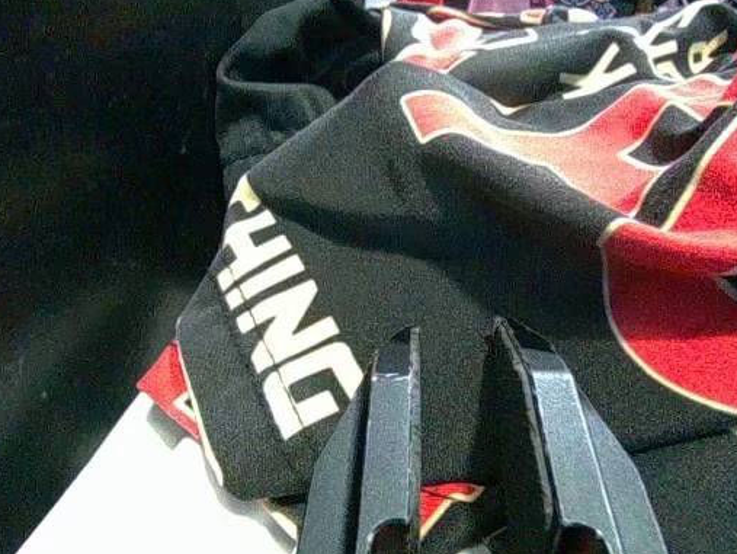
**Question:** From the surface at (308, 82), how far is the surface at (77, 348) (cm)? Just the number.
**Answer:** 10.8

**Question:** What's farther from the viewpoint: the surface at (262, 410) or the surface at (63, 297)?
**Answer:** surface at (63, 297)

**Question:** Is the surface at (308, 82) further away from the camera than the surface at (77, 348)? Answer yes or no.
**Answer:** Yes.

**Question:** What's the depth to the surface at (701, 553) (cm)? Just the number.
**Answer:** 8.4

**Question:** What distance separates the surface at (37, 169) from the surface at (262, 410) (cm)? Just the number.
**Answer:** 7.4

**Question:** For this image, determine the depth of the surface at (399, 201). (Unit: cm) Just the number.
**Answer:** 13.2

